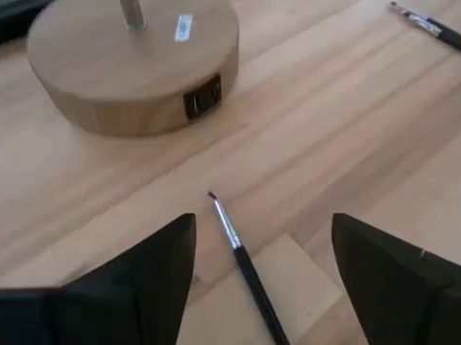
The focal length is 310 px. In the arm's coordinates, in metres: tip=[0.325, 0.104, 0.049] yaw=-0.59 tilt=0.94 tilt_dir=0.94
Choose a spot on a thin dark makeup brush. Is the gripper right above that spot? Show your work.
Thin dark makeup brush: pixel (245, 259)
Where the gripper would land: (254, 272)
Error right in the picture ≈ -0.004 m
Error up in the picture ≈ 0.007 m
Picture right, in the arm's axes = (cos(yaw), sin(yaw)) = (cos(-0.59), sin(-0.59)) = (0.831, -0.556)
Picture up, in the arm's axes = (-sin(yaw), cos(yaw)) = (0.556, 0.831)
Move = error right * picture right + error up * picture up = -0.004 * (0.831, -0.556) + 0.007 * (0.556, 0.831) = (0.001, 0.008) m
Target = tip + move = (0.325, 0.104) + (0.001, 0.008) = (0.326, 0.112) m
Length of the move = sqrt(0.001^2 + 0.008^2) = 0.008 m
Lined up (within 0.02 m)? 0.008 < 0.02, so yes
